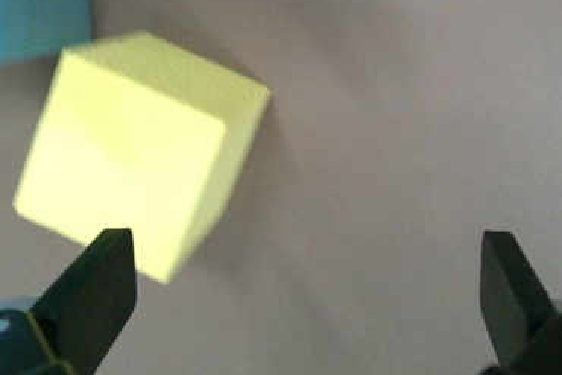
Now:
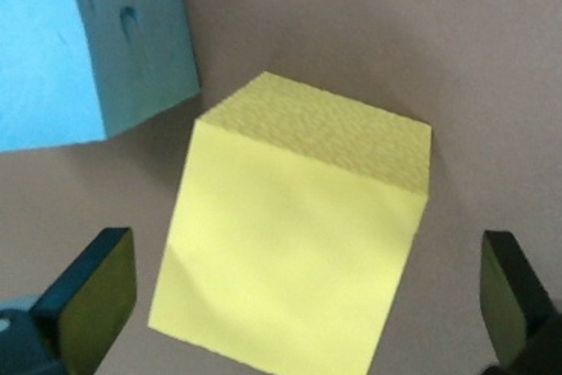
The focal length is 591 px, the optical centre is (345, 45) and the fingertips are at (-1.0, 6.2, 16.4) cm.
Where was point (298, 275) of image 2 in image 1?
[129, 179]
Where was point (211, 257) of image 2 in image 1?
[64, 158]
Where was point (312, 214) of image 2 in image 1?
[145, 131]
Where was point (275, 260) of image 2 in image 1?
[113, 164]
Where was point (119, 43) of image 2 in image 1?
out of view
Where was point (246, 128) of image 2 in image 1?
[103, 62]
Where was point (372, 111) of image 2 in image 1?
[222, 70]
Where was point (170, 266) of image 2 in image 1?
[33, 162]
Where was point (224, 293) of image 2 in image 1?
[71, 187]
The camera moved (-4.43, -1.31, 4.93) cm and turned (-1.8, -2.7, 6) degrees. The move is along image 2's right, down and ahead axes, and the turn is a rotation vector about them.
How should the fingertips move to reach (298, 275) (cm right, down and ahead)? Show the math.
Match in image 1: (129, 179)
Lens distortion: small
With the camera's turn undone = (129, 179) rotated by (1.8, 2.7, -6) degrees = (175, 178)
Shift in x = 175 - 298 = -123 px
Pixels from centre = 175 - 345 = -170 px
Depth = (focal length · move right - pixels from centre · move ahead) / shift = (591 · (-4.43) - (-170) · 4.93) / (-123) = (-2618.13 - (-838.1)) / (-123) = -1780.03 / (-123) = 14.5 cm
Right of the camera = (x - centre x) · depth / focal length = (298 - 345) · 14.5 / 591 = -1.2 cm
Down from the camera = (y - centre y) · depth / focal length = (275 - 45) · 14.5 / 591 = 5.6 cm
From the fingertips = (right, down, depth) - fingertips = (-1.2, 5.6, 14.5) - (-1.0, 6.2, 16.4) = (-0.2, -0.6, -1.9) cm
Between the fingers? yes
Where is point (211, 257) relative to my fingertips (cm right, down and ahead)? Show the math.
Match in image 1: (64, 158)
Lens distortion: small
With the camera's turn undone = (64, 158) rotated by (1.8, 2.7, -6) degrees = (111, 163)
Shift in x = 111 - 211 = -100 px
Pixels from centre = 111 - 345 = -234 px
Depth = (focal length · move right - pixels from centre · move ahead) / shift = (591 · (-4.43) - (-234) · 4.93) / (-100) = (-2618.13 - (-1153.62)) / (-100) = -1464.51 / (-100) = 14.6 cm
Right of the camera = (x - centre x) · depth / focal length = (211 - 345) · 14.6 / 591 = -3.3 cm
Down from the camera = (y - centre y) · depth / focal length = (257 - 45) · 14.6 / 591 = 5.2 cm
From the fingertips = (right, down, depth) - fingertips = (-3.3, 5.2, 14.6) - (-1.0, 6.2, 16.4) = (-2.3, -1.0, -1.8) cm
Between the fingers? maybe
